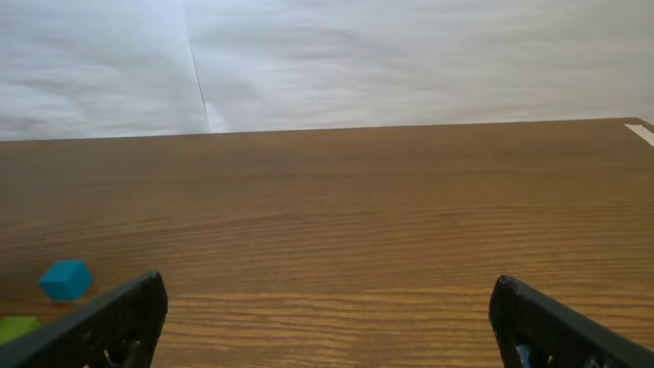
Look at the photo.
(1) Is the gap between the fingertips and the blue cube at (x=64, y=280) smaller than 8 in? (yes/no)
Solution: No.
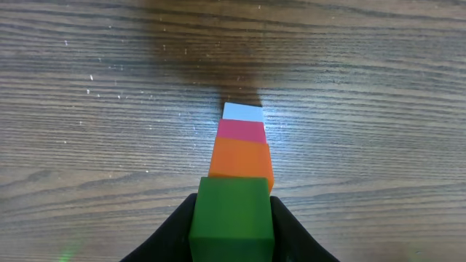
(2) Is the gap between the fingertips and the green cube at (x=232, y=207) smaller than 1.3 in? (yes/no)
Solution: Yes.
